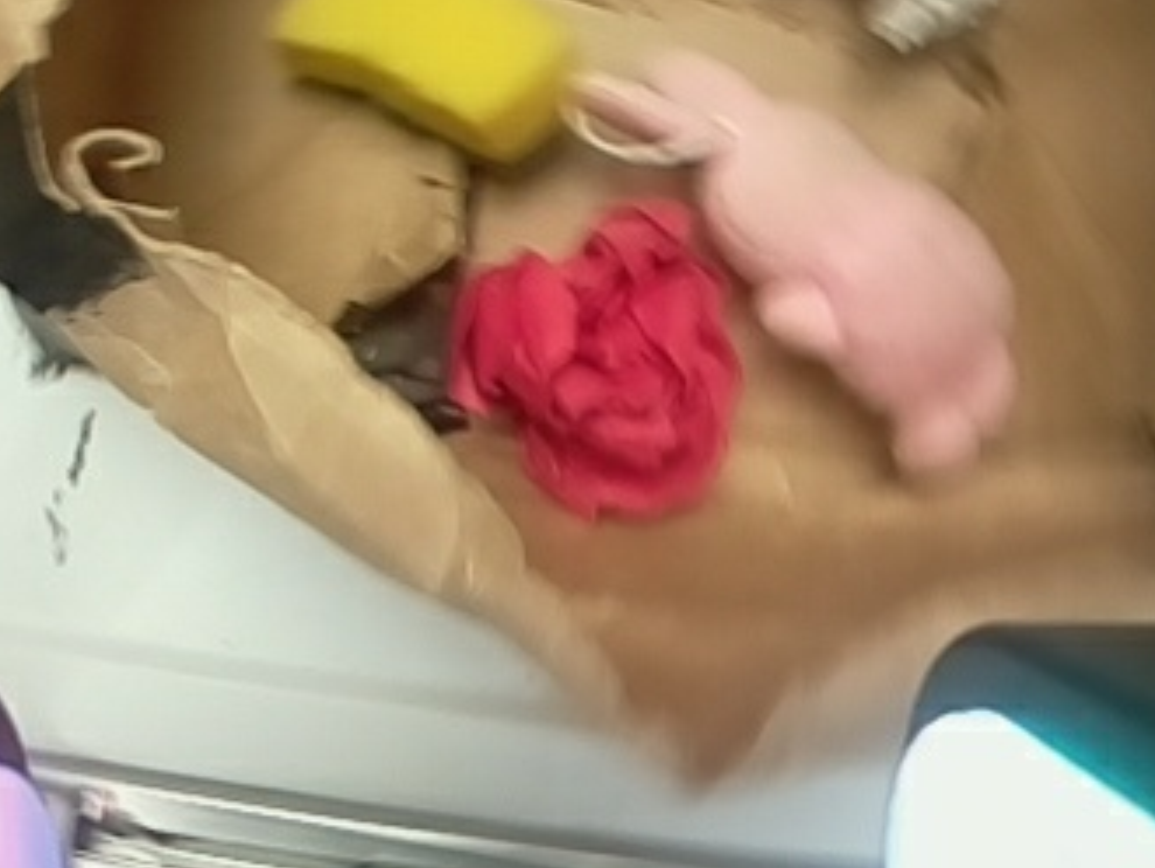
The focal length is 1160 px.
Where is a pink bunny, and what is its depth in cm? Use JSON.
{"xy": [880, 278], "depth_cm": 21.4}
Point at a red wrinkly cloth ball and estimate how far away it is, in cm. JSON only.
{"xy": [600, 348], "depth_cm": 22.1}
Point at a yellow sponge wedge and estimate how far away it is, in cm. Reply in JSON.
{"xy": [404, 15], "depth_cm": 22.5}
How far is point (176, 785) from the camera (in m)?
0.271
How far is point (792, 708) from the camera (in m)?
0.133
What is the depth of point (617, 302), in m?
0.227
